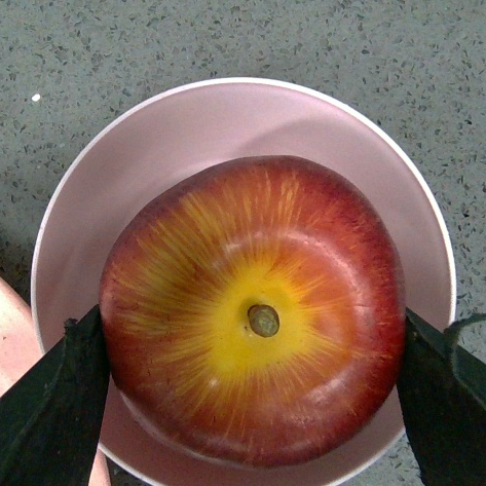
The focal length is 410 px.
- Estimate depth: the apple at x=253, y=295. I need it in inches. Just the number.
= 3.3
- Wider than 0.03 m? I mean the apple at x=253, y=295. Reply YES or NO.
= YES
